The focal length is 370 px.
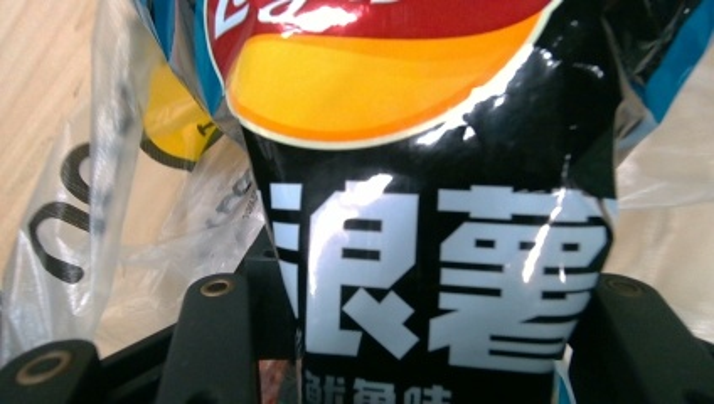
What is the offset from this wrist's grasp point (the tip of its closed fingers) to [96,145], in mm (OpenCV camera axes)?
(-97, -26, 8)

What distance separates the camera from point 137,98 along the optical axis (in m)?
0.13

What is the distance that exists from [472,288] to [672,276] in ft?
0.47

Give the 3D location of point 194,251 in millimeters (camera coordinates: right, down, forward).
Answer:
(-81, 25, 181)

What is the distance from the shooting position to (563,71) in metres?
0.05

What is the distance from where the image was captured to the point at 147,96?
0.467 feet

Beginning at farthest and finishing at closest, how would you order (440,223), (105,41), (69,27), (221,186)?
(69,27), (221,186), (105,41), (440,223)

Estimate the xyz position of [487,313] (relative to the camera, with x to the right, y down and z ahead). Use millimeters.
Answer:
(22, 19, 63)

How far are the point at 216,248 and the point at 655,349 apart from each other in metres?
0.18

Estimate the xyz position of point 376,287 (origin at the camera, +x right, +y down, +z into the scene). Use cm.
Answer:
(0.3, 1.5, 6.4)

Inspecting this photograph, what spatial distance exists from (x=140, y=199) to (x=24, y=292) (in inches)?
3.42

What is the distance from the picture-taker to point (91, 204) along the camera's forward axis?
5.01 inches

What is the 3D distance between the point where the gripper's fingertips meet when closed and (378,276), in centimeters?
5.1

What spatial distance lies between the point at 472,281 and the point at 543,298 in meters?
0.01

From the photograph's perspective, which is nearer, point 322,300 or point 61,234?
point 322,300

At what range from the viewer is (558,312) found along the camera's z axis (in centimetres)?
6.1

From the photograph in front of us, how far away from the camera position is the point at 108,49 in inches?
4.87

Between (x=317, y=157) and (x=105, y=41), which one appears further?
(x=105, y=41)

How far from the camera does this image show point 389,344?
2.58 inches

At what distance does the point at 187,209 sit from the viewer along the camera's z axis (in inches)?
7.84

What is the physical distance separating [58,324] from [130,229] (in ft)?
0.29

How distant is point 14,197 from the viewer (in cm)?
23.2

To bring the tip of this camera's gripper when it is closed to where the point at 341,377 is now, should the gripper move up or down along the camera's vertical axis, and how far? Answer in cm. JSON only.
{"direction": "down", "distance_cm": 2.5}

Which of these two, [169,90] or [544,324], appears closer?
[544,324]

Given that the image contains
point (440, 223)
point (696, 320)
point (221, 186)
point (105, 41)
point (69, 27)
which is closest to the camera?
point (440, 223)

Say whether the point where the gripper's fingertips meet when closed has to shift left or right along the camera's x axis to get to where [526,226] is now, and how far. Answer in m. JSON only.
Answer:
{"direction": "right", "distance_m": 0.018}
